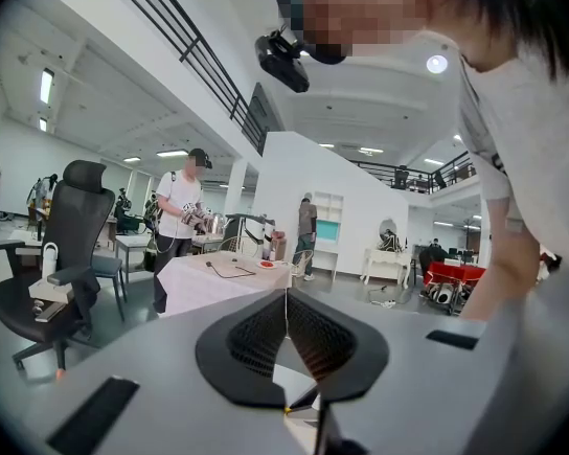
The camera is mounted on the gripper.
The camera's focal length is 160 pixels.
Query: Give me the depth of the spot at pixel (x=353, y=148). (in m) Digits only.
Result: 6.92
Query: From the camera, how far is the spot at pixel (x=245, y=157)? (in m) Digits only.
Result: 3.34
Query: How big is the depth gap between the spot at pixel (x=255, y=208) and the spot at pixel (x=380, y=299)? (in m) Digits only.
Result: 1.72
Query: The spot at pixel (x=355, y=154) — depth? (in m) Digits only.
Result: 7.10
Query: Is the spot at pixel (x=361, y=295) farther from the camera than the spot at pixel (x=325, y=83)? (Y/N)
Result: N
